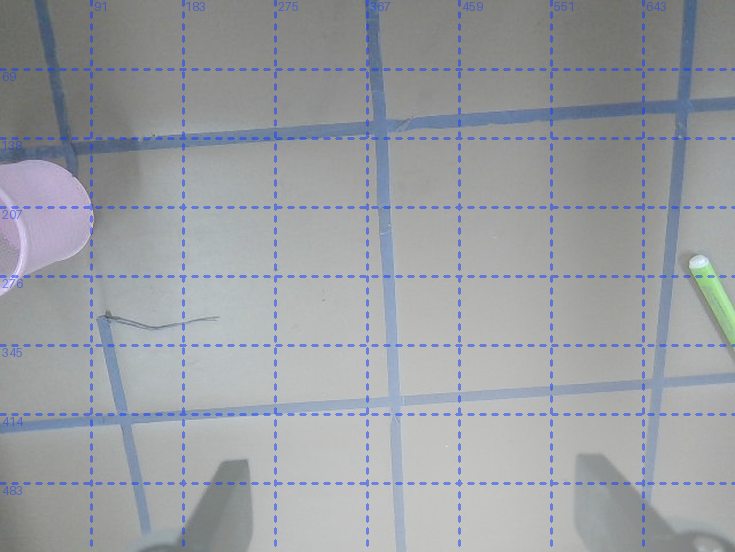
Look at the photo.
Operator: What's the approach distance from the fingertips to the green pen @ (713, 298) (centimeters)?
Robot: 29.2 cm
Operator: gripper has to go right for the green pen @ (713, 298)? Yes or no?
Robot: Yes
